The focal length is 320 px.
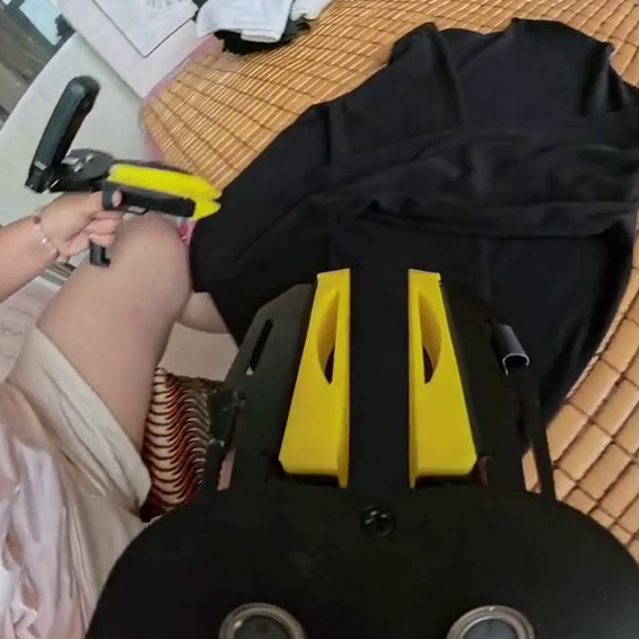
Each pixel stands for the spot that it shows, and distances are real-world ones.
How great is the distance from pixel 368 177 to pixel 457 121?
0.389 ft

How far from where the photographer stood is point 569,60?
0.216 m

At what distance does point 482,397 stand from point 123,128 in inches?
58.74

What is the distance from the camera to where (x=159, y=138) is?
62.0 cm

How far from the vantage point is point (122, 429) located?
0.323 metres

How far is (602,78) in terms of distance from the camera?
18.9cm

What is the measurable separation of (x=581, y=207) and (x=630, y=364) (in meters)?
0.133

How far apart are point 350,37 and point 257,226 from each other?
0.405 meters

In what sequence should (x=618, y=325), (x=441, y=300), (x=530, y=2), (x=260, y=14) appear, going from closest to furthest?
(x=441, y=300) → (x=618, y=325) → (x=530, y=2) → (x=260, y=14)

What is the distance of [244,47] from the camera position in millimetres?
546

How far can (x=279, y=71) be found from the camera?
18.32 inches

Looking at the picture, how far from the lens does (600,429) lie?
0.520 feet

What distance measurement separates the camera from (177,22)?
0.742 metres

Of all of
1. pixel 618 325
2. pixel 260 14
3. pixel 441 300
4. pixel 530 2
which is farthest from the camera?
pixel 260 14

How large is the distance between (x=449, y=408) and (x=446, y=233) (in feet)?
0.694

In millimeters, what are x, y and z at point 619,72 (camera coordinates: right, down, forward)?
(351, -286, 186)

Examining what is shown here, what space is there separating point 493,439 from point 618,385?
0.642ft

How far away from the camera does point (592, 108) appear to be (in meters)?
0.198

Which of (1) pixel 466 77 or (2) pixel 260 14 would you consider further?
(2) pixel 260 14

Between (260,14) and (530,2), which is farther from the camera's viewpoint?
(260,14)

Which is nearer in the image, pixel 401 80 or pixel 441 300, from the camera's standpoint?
pixel 441 300

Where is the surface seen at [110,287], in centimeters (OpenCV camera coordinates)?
(-26.8, -3.1, 36.3)

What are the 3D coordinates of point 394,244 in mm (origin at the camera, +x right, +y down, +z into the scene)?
(64, -64, 264)
